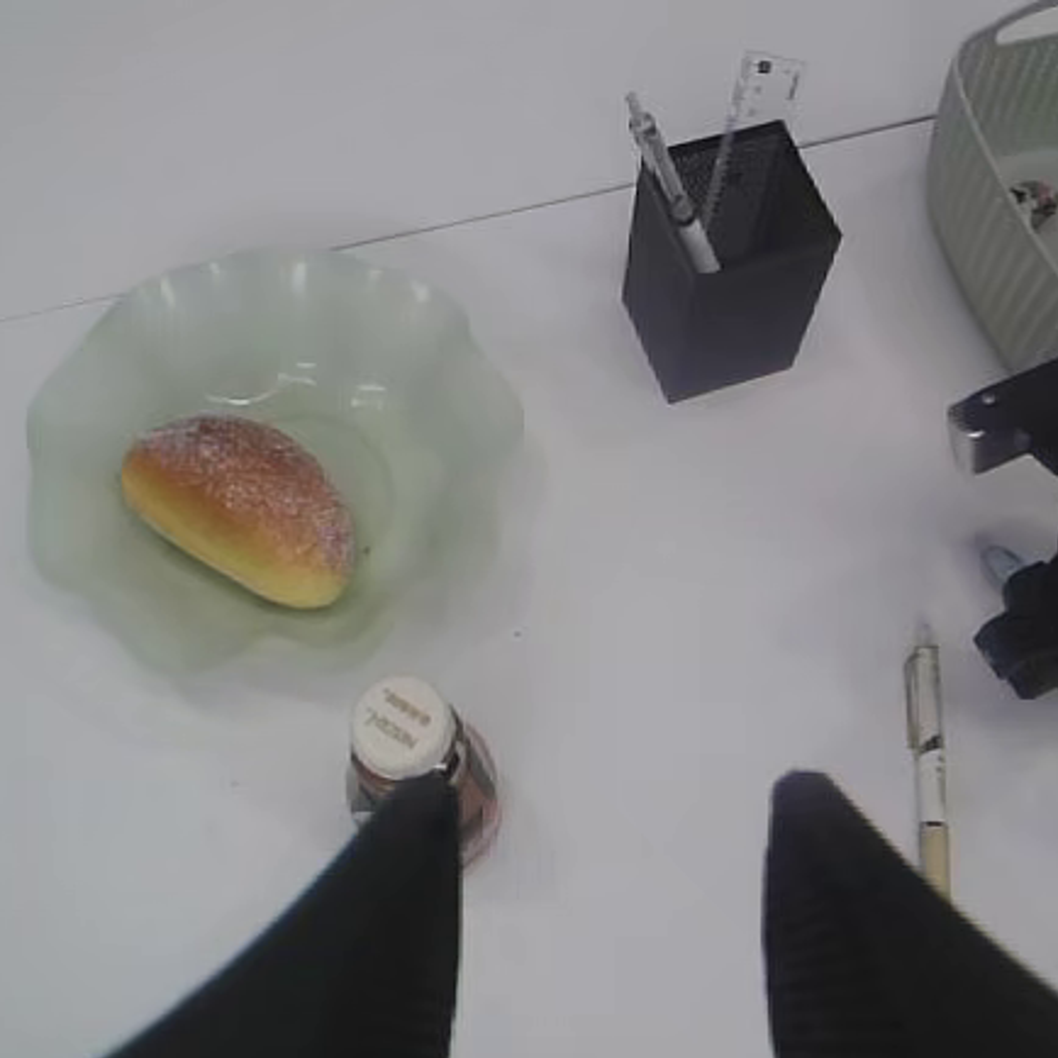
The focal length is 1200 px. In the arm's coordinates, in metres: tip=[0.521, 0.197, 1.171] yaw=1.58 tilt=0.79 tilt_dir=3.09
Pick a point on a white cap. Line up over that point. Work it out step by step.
White cap: at (403, 720)
Going straight down, the gripper lands at: (534, 1027)
Offset right in the picture ≈ -0.047 m
Offset up in the picture ≈ 0.082 m
Picture right, in the arm's axes = (cos(yaw), sin(yaw)) = (cos(1.58), sin(1.58)) = (-0.009, 1.000)
Picture up, in the arm's axes = (-sin(yaw), cos(yaw)) = (-1.000, -0.009)
Move = offset right × picture right + offset up × picture up = -0.047 × (-0.009, 1.000) + 0.082 × (-1.000, -0.009) = (-0.082, -0.048) m
Target = tip + move = (0.521, 0.197) + (-0.082, -0.048) = (0.439, 0.149) m
Distance to move = √((-0.082)² + (-0.048)²) = 0.095 m
Already lined up (within 0.02 m)? 0.095 ≥ 0.02, so no
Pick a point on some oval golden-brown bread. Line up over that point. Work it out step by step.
Oval golden-brown bread: at (225, 486)
Going straight down, the gripper lands at: (534, 1027)
Offset right in the picture ≈ -0.141 m
Offset up in the picture ≈ 0.211 m
Picture right, in the arm's axes = (cos(yaw), sin(yaw)) = (cos(1.58), sin(1.58)) = (-0.009, 1.000)
Picture up, in the arm's axes = (-sin(yaw), cos(yaw)) = (-1.000, -0.009)
Move = offset right × picture right + offset up × picture up = -0.141 × (-0.009, 1.000) + 0.211 × (-1.000, -0.009) = (-0.210, -0.143) m
Target = tip + move = (0.521, 0.197) + (-0.210, -0.143) = (0.311, 0.054) m
Distance to move = √((-0.210)² + (-0.143)²) = 0.254 m
Already lined up (within 0.02 m)? 0.254 ≥ 0.02, so no
